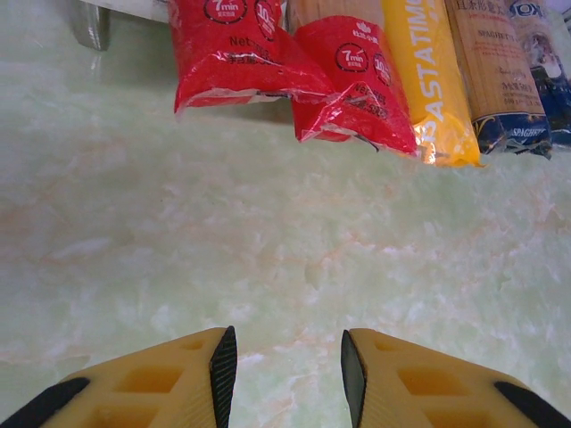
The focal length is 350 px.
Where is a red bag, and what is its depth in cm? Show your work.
Pixel: (348, 45)
Endpoints: (354, 136), (357, 18)
Apparent size = √((357 − 354)² + (136 − 18)²) = 118 px
True size ≈ 7.2 cm
Depth = focal length × true size ÷ apparent size = 350 × 7.2 ÷ 118 = 21.4 cm
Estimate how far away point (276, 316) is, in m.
0.243
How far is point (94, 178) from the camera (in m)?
0.219
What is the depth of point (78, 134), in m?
0.223
